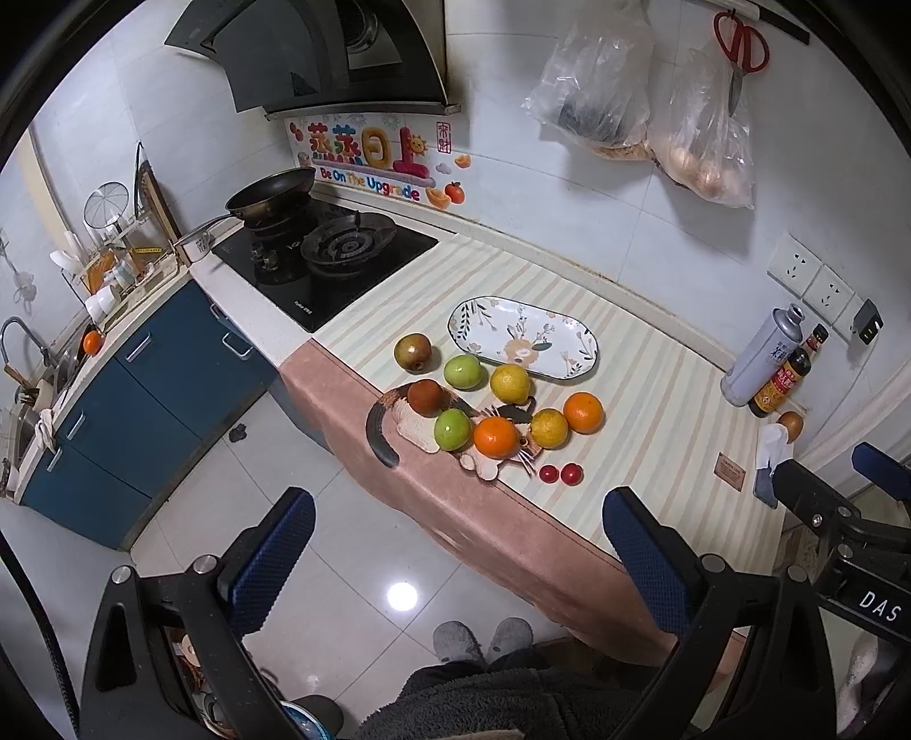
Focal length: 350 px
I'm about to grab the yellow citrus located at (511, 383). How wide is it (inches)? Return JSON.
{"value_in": 2.7}

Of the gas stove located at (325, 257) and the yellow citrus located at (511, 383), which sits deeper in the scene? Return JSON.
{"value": "gas stove"}

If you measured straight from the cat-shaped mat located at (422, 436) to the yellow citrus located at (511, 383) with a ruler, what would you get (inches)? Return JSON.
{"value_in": 6.4}

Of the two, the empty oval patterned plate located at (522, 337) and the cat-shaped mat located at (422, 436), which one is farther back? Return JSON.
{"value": "empty oval patterned plate"}

